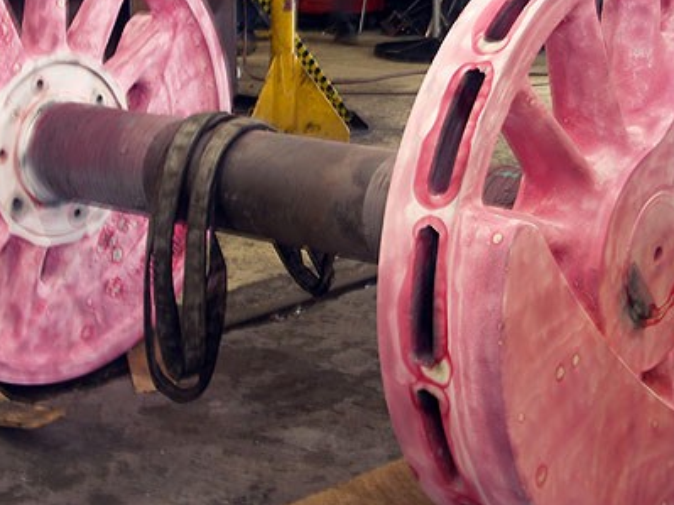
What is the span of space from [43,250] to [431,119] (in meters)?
1.30

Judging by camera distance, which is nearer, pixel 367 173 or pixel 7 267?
pixel 367 173

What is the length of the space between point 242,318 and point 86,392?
1.72 ft

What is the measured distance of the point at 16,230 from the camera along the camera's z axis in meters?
2.66

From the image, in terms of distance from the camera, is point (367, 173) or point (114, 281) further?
point (114, 281)

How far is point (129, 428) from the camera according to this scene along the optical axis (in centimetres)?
269

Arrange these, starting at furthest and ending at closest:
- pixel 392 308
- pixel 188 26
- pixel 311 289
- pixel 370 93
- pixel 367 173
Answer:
pixel 370 93 → pixel 188 26 → pixel 311 289 → pixel 367 173 → pixel 392 308

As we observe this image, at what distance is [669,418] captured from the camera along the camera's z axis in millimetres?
2008

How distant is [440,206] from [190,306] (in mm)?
697

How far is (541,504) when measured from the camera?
1.76m

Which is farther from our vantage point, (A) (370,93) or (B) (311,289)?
(A) (370,93)

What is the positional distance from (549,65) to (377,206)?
345 millimetres

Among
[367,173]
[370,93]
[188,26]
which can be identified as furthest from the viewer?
[370,93]

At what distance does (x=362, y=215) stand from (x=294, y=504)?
1.75ft

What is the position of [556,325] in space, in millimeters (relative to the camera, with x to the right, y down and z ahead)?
(295, 98, 1728)

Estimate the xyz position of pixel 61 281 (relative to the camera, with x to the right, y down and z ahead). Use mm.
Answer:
(-587, 61, 2778)

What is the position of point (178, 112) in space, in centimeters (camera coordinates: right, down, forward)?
(-37, -33, 301)

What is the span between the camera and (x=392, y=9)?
899cm

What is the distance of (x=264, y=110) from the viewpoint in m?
4.96

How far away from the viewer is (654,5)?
6.73 feet

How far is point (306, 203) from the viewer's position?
2129mm

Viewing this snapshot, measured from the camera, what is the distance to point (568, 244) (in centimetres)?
188

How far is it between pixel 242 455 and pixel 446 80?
1107 mm
